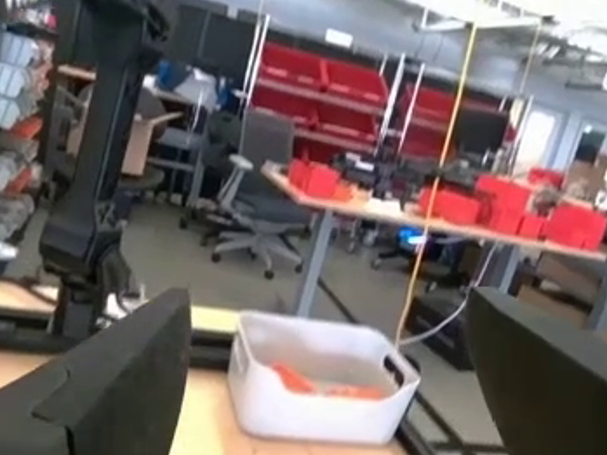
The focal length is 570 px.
What is the true 3D distance from the surface at (237, 223) to the surface at (472, 211)?
Answer:
1.70 m.
Depth-wise, which is further back, the surface at (237, 223) or the surface at (526, 75)?
Answer:
The surface at (526, 75).
From where the camera sits, does the surface at (583, 113) lie nearer than the surface at (345, 117)?
Answer:
Nope.
How far is the surface at (510, 85) from me, looking through this camera?
Answer:
5.16 m.
Could you tell me how far apart the surface at (345, 117) and the surface at (510, 85) really are?
Answer:
1.88 m.
what depth is the surface at (472, 211) at
Answer:
2.81 m.
Is the surface at (399, 256) less than 2 m from the camera?
Answer:
Nope.
What's the as-the-crow-flies distance from the surface at (526, 75) to the surface at (399, 256)?
Answer:
2.16 m.
